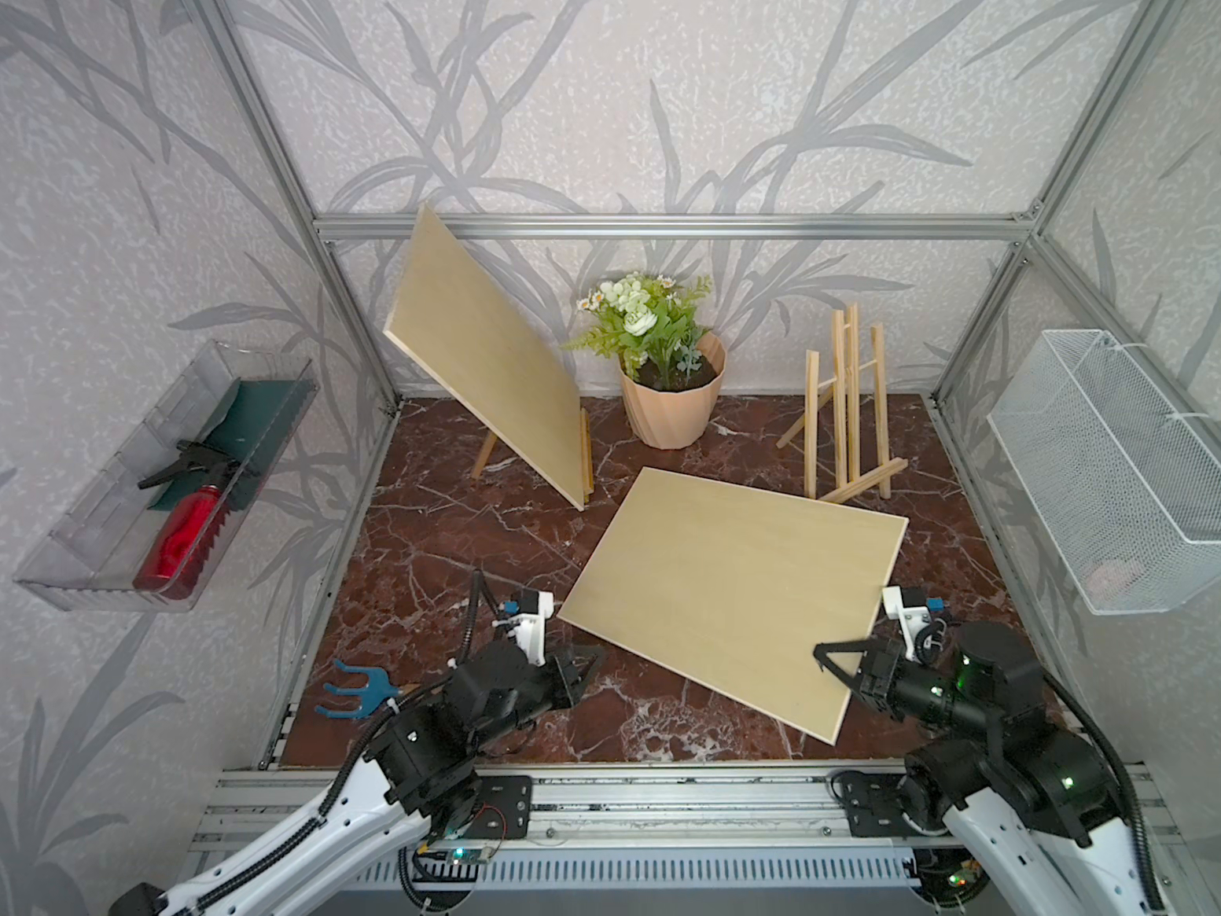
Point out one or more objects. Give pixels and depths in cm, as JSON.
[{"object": "green dustpan", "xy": [247, 436], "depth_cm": 72.6}, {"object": "aluminium base rail", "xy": [597, 842], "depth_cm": 73.3}, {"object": "pink flower pot", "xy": [660, 419], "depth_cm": 104.0}, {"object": "white wire mesh basket", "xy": [1156, 522], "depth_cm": 61.7}, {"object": "green artificial plant", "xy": [655, 324], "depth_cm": 93.3}, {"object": "pink item in basket", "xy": [1105, 579], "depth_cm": 72.7}]
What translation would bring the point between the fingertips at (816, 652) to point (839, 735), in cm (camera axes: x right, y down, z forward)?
0.8, 7.2, -5.8
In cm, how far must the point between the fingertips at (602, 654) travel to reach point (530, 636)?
11.2
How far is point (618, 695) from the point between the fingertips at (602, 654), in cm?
11.6
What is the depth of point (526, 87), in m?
0.82
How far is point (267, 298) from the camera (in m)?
0.89
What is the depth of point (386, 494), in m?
1.08
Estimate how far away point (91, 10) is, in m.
0.60
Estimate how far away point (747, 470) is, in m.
1.11
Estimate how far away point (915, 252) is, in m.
1.03
